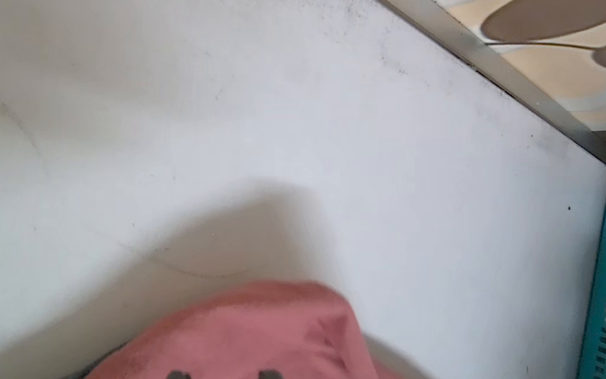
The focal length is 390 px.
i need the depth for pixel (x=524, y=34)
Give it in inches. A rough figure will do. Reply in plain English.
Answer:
Measured from the camera, pixel (x=524, y=34) is 13 in away.
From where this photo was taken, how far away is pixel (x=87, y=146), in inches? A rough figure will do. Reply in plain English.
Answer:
Relative to the camera, pixel (x=87, y=146) sits at a depth of 5 in.
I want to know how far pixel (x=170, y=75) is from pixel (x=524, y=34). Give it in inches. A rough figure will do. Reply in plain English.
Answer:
The 3D distance between pixel (x=170, y=75) and pixel (x=524, y=34) comes to 11 in.
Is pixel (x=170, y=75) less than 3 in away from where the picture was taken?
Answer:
no
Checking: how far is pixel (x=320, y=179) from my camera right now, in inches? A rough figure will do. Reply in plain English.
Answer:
The scene depth at pixel (x=320, y=179) is 8 in.
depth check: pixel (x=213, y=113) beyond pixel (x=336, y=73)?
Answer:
no
